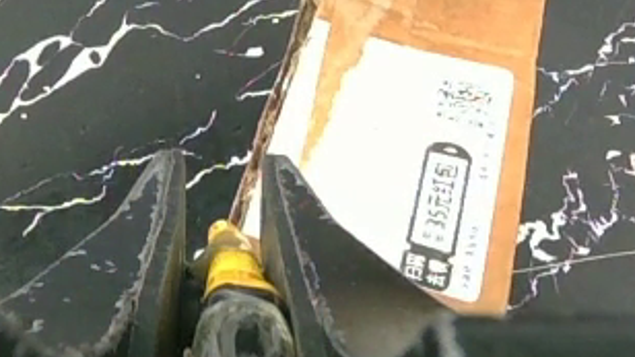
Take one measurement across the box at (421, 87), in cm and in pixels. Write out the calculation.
True span ≈ 7.5 cm
Edge pixels: (283, 64), (533, 107)
Span in the image = √((533 − 283)² + (107 − 64)²) = 254 px
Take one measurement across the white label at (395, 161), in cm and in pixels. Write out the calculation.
True span ≈ 6.3 cm
Edge pixels: (275, 130), (497, 188)
Span in the image = √((497 − 275)² + (188 − 130)²) = 229 px
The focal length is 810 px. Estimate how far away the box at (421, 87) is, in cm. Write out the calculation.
Depth = focal length × true span / span in the image = 810 × 7.5 / 254 = 23.9 cm
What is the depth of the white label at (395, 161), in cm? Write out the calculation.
Depth = focal length × true span / span in the image = 810 × 6.3 / 229 = 22.3 cm
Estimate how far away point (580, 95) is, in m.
0.323
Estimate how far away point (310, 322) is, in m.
0.076
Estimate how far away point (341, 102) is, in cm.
23.7
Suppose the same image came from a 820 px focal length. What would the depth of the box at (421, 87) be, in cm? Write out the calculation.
Depth = focal length × true span / span in the image = 820 × 7.5 / 254 = 24.2 cm
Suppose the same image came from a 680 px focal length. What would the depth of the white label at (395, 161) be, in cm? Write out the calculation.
Depth = focal length × true span / span in the image = 680 × 6.3 / 229 = 18.7 cm
